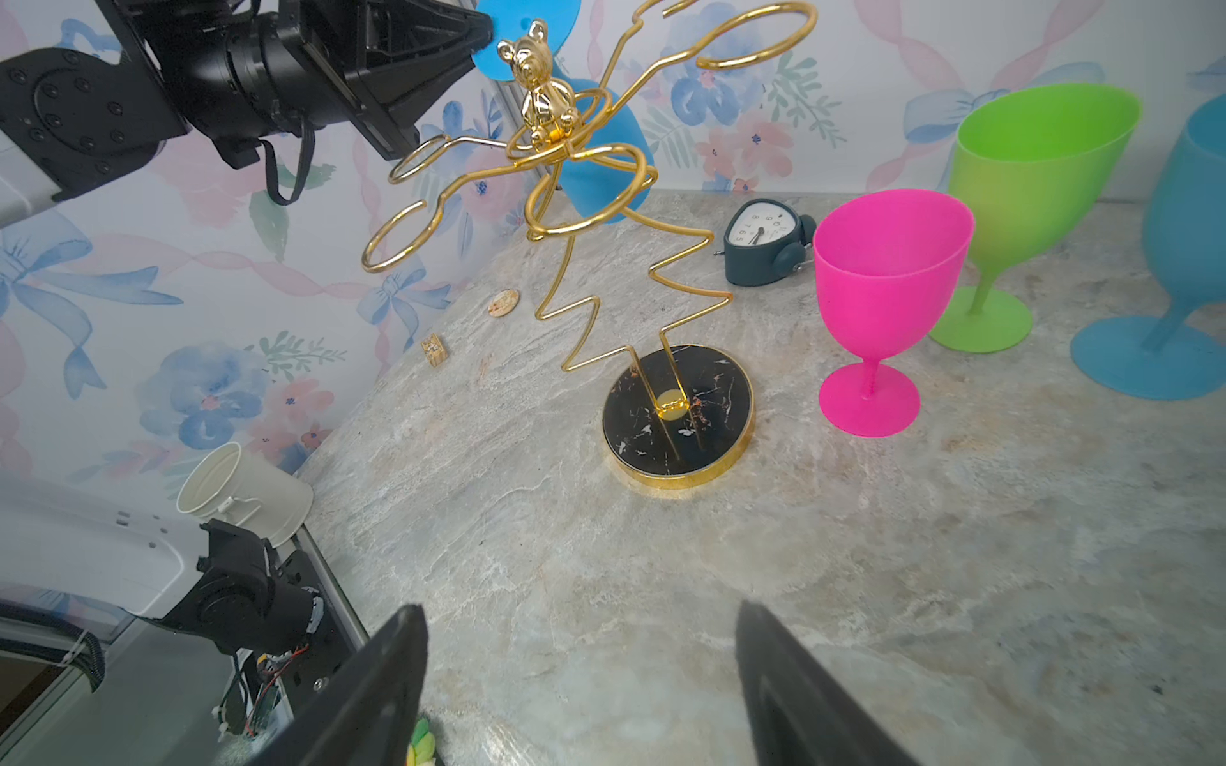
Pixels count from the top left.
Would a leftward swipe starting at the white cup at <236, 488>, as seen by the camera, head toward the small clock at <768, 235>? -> no
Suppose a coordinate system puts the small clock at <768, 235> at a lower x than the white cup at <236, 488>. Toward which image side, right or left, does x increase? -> left
